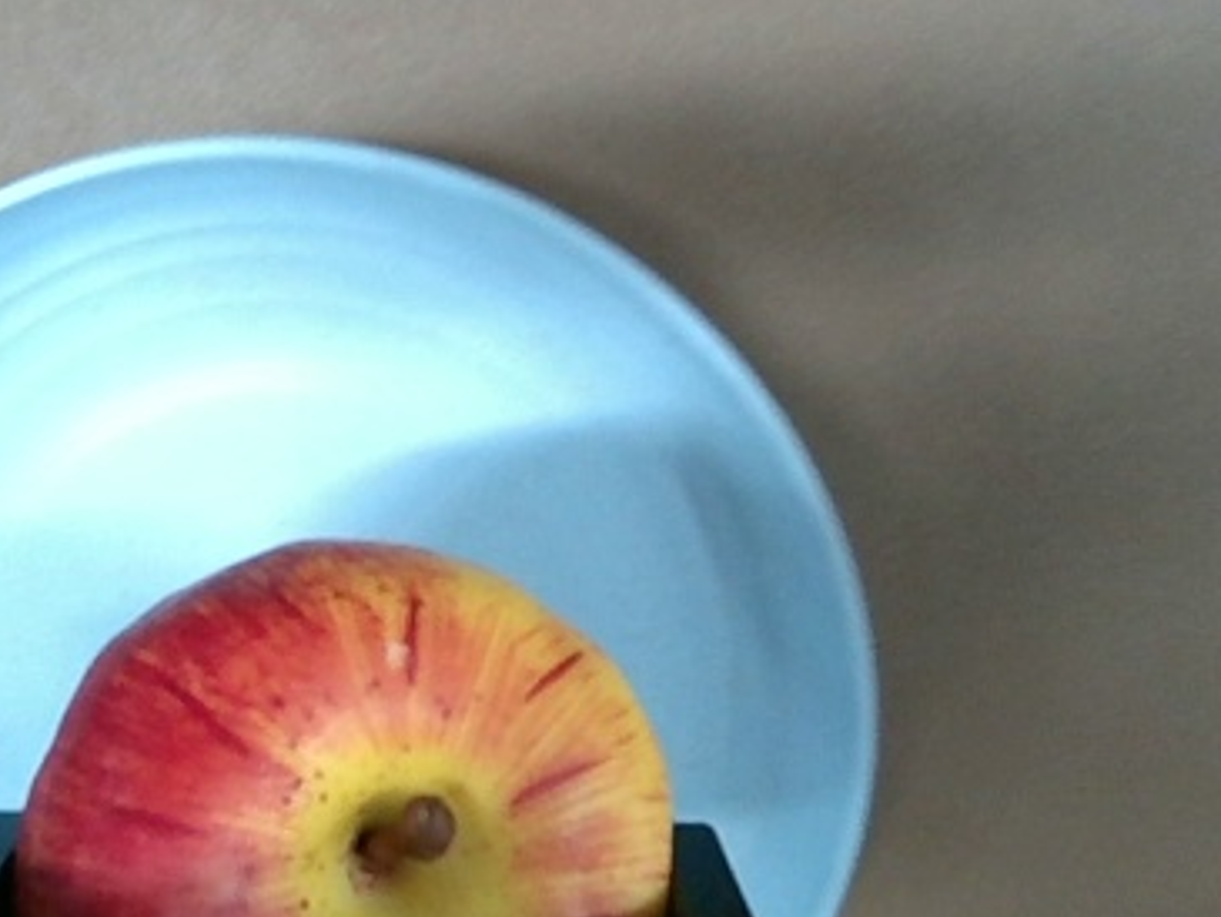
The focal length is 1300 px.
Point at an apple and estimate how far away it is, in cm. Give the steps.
Pixel: (346, 841)
Edge pixels: (18, 880), (667, 880)
Apparent size = 667 - 18 = 649 px
Real size ≈ 6.7 cm
Depth = focal length · real size / apparent size = 1300 · 6.7 / 649 = 13.4 cm
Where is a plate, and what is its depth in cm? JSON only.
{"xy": [162, 363], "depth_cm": 22.2}
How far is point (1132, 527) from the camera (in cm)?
22.9
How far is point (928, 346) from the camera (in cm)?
22.4
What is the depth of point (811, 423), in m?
0.228
